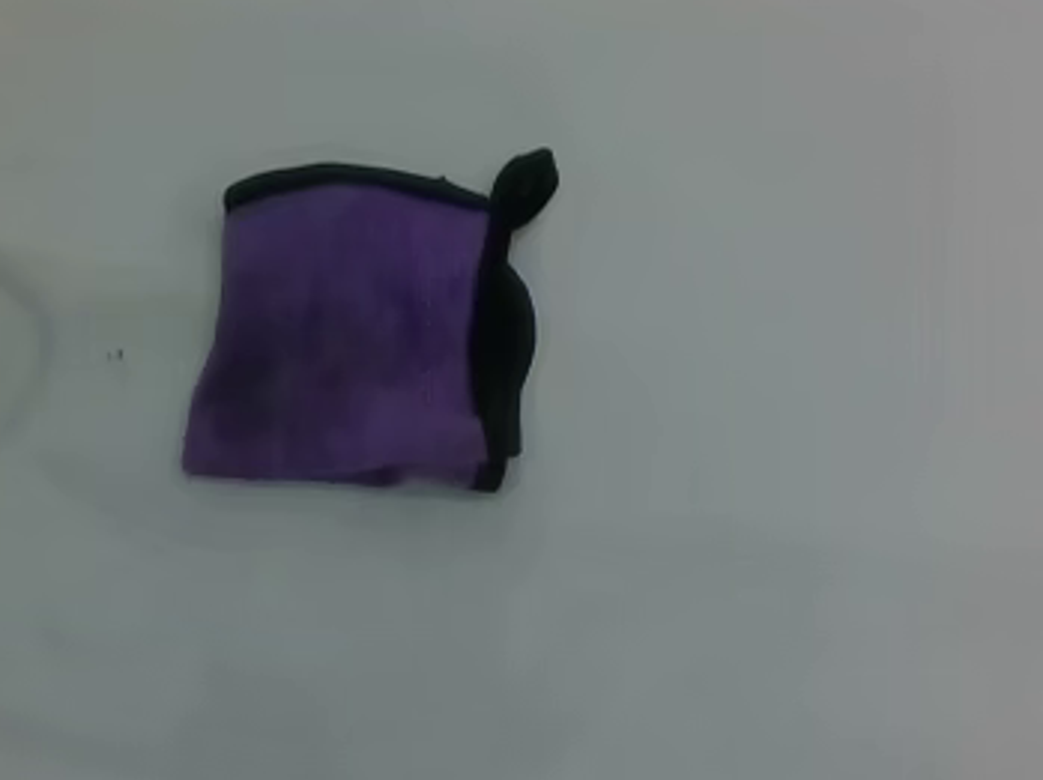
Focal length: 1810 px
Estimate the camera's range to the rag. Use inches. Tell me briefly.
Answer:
It's 22.8 inches away.
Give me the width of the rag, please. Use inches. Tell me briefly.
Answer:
4.1 inches wide.
